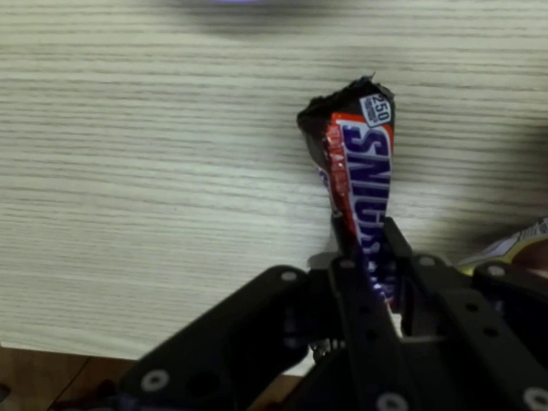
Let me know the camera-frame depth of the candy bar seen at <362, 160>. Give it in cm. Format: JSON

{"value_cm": 14.2}

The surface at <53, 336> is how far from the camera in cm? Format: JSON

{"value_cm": 24.7}

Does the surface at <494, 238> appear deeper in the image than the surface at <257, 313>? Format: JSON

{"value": true}

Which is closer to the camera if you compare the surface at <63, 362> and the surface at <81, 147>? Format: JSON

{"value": "surface at <81, 147>"}

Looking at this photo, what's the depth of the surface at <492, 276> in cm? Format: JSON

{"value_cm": 11.5}

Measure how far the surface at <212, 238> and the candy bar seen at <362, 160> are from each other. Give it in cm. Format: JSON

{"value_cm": 9.5}

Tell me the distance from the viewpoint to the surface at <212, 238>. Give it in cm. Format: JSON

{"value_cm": 20.8}

